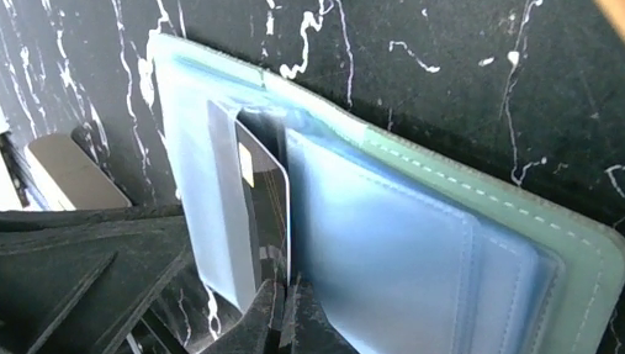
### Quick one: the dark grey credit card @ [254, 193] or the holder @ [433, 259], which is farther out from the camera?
dark grey credit card

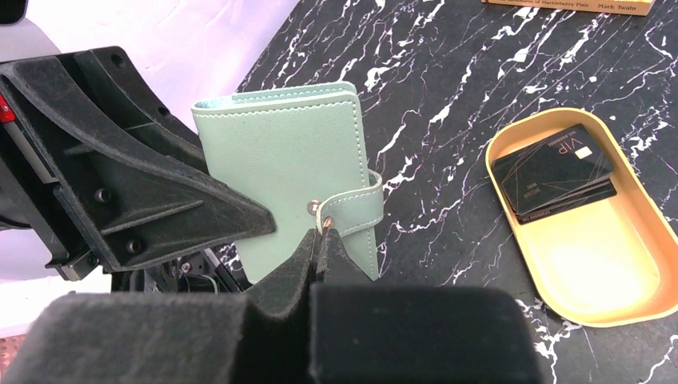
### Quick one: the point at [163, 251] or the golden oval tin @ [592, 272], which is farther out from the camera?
golden oval tin @ [592, 272]

